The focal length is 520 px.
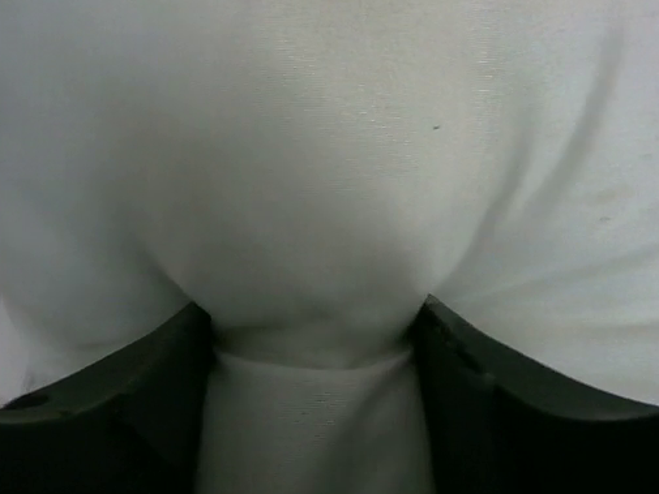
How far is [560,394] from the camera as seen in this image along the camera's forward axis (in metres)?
0.08

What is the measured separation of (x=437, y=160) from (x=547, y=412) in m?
0.08

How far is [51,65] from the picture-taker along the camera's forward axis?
13.0 cm

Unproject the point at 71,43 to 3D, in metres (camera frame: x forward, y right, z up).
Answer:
(0.127, -0.066, 0.052)

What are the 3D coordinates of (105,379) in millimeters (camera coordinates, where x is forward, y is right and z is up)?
(85, -37, -22)

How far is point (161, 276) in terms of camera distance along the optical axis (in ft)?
0.45

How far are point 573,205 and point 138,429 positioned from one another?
13.7 centimetres

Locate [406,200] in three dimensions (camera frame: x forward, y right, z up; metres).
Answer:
(0.129, 0.019, 0.012)

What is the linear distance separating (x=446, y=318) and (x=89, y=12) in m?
0.12

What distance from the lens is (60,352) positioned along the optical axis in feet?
0.53

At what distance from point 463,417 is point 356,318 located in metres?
0.04

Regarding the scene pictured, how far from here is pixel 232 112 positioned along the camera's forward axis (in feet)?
0.40

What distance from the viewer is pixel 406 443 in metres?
0.13

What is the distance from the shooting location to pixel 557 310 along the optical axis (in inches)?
6.50

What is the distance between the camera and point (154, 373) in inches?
3.52

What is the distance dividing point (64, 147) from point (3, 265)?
0.156ft

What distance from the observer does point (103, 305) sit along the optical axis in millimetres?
148
